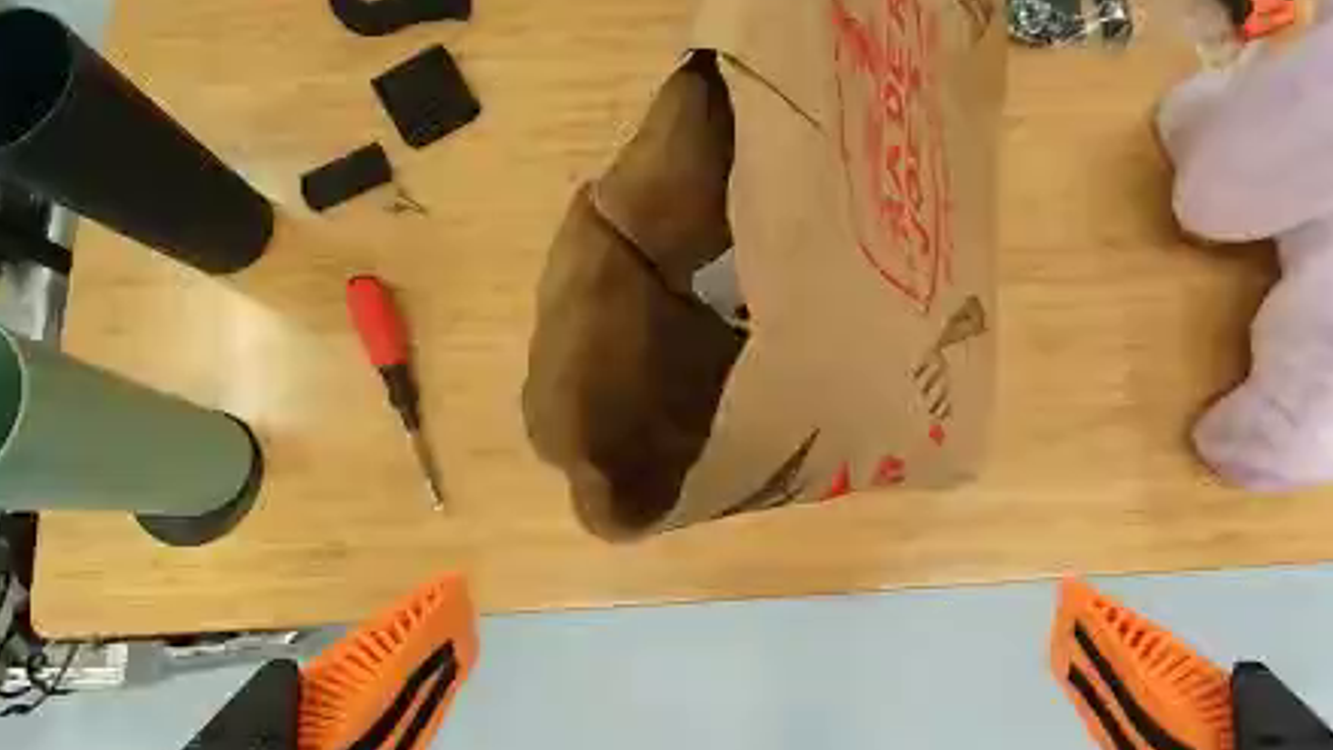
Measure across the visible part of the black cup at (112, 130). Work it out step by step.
Physical size ≈ 7.7 cm
Edge pixels: (73, 209), (134, 87)
Apparent size = √((134 − 73)² + (209 − 87)²) = 136 px
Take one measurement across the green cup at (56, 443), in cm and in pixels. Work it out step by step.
Physical size ≈ 8.0 cm
Edge pixels: (48, 511), (68, 357)
Apparent size = √((68 − 48)² + (511 − 357)²) = 155 px
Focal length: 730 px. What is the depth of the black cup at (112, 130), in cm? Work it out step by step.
Distance from the camera = focal length × physical size ÷ apparent size = 730 × 7.7 ÷ 136 = 41.3 cm
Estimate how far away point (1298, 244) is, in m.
0.416
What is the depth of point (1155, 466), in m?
0.467
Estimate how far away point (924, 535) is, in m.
0.463
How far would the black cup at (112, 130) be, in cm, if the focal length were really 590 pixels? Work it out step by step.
Distance from the camera = focal length × physical size ÷ apparent size = 590 × 7.7 ÷ 136 = 33.4 cm
